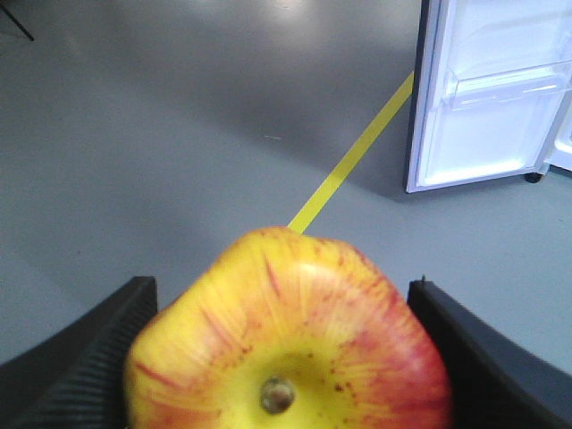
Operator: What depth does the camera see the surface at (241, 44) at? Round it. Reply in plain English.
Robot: 2.1 m, roughly.
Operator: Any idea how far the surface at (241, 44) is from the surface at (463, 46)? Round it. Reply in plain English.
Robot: Roughly 1.3 m in a straight line.
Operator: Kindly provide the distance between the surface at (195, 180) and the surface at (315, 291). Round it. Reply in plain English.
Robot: Best guess: 1.5 m.
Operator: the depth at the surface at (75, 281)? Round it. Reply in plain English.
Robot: 1.3 m.
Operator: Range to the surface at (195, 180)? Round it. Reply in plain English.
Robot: Roughly 1.5 m.
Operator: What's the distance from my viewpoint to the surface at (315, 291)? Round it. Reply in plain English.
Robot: About 0.1 m.
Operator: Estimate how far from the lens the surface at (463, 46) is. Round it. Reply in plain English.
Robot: It's roughly 0.9 m from the lens.
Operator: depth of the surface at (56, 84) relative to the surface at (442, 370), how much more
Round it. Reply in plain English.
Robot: The surface at (56, 84) is farther by 2.0 m.
